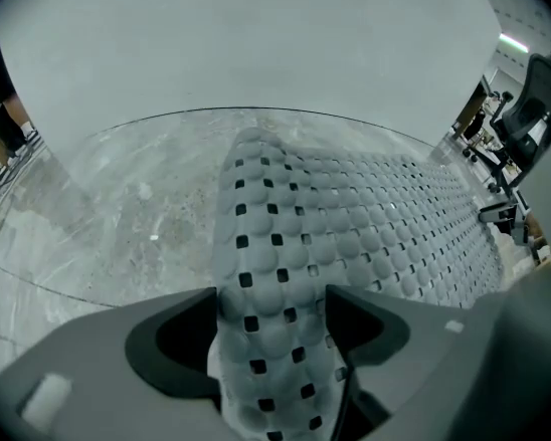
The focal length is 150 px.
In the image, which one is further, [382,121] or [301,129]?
[382,121]

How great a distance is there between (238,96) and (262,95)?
0.167 feet

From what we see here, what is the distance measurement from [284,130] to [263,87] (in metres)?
0.12

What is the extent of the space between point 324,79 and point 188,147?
0.31 metres

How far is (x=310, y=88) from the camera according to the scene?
0.26m

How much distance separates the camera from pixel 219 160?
183 millimetres

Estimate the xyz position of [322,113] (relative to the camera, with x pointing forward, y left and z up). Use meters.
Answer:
(0.313, -0.114, 0.261)

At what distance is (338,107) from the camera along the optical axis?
0.999ft

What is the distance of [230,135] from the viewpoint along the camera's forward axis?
0.22 metres

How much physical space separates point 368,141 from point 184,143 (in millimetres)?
354

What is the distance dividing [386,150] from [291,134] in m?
0.23

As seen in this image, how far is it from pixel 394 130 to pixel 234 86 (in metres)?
0.47

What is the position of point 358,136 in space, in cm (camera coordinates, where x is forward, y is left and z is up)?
(27.9, -18.0, 18.2)

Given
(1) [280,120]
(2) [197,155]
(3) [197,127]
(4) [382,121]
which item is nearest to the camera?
(2) [197,155]

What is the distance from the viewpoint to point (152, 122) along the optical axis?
0.741ft

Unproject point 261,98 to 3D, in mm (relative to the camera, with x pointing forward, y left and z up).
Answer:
(270, 28, 259)

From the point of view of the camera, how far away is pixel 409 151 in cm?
31.1

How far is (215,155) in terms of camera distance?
18.8cm

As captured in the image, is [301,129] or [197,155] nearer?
[197,155]

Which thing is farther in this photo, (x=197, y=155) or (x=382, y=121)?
(x=382, y=121)

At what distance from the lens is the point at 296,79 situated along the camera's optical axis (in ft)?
0.80

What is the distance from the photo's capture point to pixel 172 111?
245 mm

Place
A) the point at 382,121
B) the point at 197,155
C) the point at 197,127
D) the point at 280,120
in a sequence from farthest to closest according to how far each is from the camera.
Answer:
the point at 382,121, the point at 280,120, the point at 197,127, the point at 197,155
